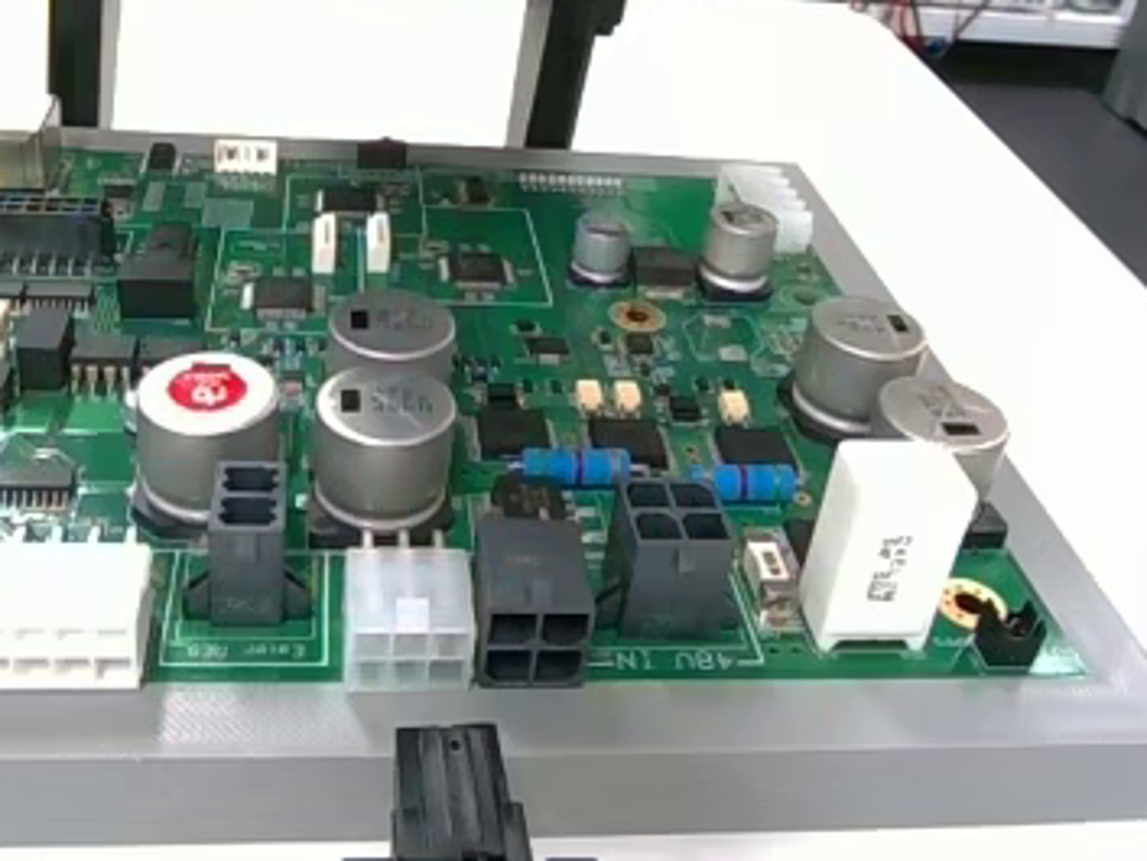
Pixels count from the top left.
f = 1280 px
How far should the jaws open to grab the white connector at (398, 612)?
My estimate is 0.014 m.

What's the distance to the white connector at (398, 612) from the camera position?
I'd estimate 0.146 m.

